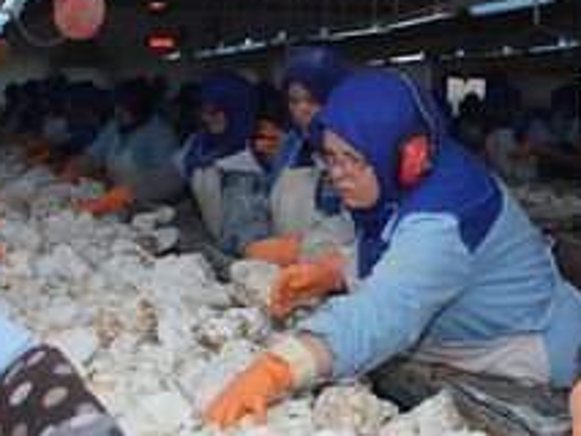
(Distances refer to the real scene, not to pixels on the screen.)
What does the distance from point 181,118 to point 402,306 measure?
32.6 ft

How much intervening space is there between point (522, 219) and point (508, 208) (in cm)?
6

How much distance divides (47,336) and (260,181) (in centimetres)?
346

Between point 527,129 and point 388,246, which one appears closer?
point 388,246

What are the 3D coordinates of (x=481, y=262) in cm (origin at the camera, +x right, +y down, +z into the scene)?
(55, 13, 354)

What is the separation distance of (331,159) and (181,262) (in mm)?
1242

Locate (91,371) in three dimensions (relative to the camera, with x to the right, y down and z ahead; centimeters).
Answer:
(-52, 40, 316)

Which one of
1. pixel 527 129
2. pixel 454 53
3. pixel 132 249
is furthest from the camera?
pixel 454 53

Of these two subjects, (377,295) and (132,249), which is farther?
(132,249)

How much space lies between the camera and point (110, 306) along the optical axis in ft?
12.2

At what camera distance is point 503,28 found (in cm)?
1967

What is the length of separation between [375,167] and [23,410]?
1706 mm

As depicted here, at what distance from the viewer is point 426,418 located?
2.72 m

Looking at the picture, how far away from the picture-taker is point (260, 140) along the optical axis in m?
7.23

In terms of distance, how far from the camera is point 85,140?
11634 millimetres

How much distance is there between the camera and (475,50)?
751 inches

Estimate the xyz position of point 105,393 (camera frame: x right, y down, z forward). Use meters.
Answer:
(-0.44, 0.42, 2.87)

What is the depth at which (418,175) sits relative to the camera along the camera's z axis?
3.41 meters

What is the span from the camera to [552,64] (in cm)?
2330

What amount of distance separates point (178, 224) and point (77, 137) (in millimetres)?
4402

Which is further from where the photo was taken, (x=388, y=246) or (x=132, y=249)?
(x=132, y=249)

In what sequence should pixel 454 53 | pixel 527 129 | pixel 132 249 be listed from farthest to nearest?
1. pixel 454 53
2. pixel 527 129
3. pixel 132 249

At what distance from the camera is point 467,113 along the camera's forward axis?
1744 cm
